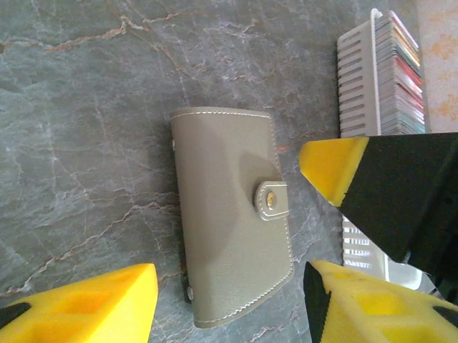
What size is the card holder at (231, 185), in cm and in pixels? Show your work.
Physical size ≈ 10.4 cm
Edge pixels: (223, 108), (246, 313)
Size in pixels = √((246 − 223)² + (313 − 108)²) = 206 px
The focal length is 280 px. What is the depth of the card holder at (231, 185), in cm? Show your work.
Depth = focal length × physical size ÷ size in pixels = 280 × 10.4 ÷ 206 = 14.1 cm
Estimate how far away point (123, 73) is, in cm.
13.3
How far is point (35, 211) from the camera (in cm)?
10.4
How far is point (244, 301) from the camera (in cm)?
14.1
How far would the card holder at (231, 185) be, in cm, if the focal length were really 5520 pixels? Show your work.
Depth = focal length × physical size ÷ size in pixels = 5520 × 10.4 ÷ 206 = 278.7 cm
